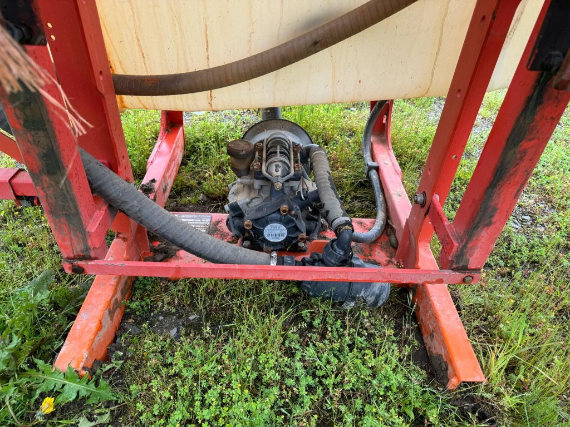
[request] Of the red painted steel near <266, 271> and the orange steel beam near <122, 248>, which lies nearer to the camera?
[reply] The red painted steel
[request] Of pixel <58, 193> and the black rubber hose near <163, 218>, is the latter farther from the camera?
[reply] Yes
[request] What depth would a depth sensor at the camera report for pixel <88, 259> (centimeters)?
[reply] 107.0 centimeters
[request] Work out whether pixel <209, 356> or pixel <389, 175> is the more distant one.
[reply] Pixel <389, 175>
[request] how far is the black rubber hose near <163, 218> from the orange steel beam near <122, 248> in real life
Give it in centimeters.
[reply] 17.9 centimeters
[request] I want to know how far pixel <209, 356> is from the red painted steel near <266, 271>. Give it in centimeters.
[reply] 26.8 centimeters
